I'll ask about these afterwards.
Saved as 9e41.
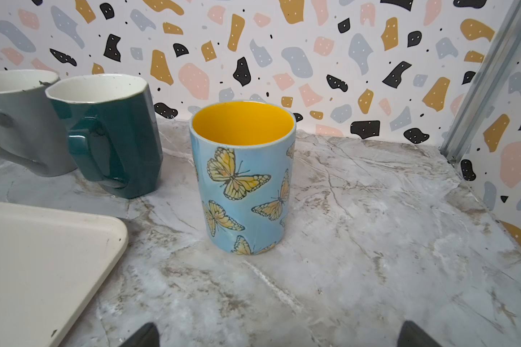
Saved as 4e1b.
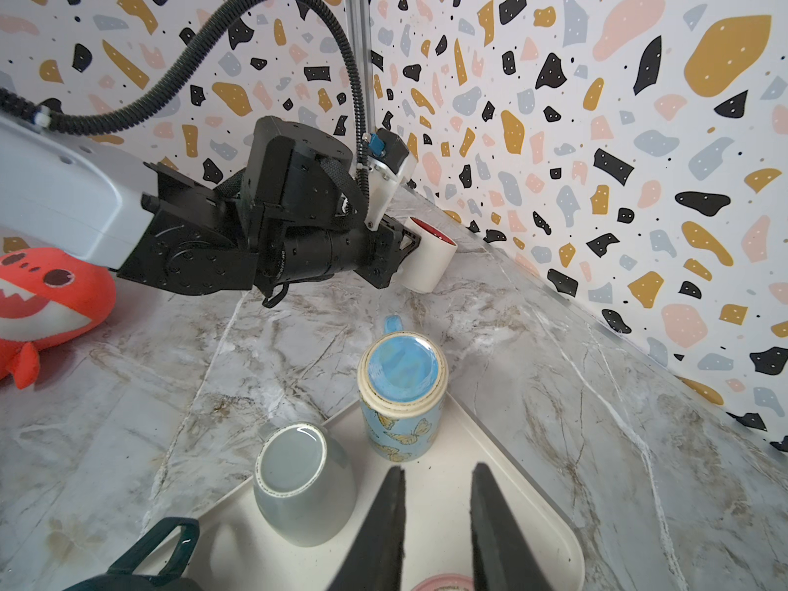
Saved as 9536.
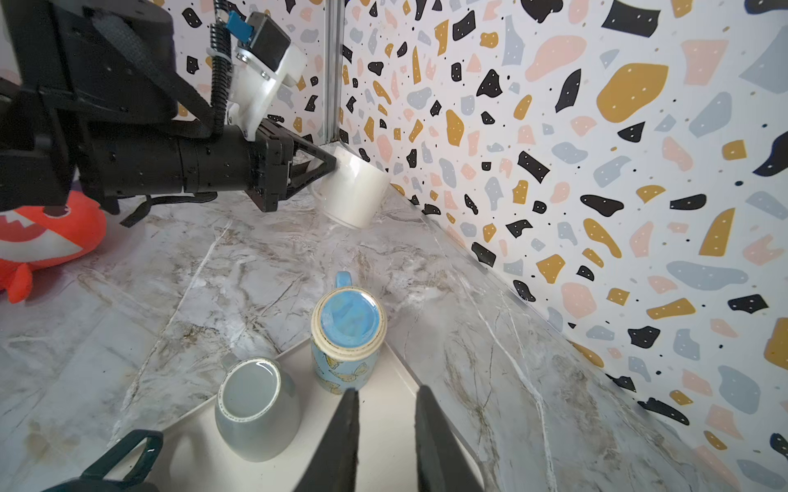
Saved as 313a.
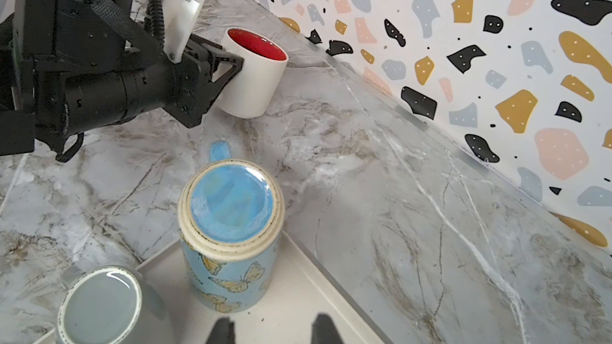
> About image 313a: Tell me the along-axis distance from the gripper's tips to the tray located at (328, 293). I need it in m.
The approach-axis offset between the TCP and the tray located at (328, 293) is 0.201 m.
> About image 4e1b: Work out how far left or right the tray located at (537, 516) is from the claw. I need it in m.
The sideways correction needed to align the end effector with the tray located at (537, 516) is 0.098 m right.
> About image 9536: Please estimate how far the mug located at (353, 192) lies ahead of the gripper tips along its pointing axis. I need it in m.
Moving straight along its axis, the tool tip reaches the level of the mug located at (353, 192) after 0.270 m.
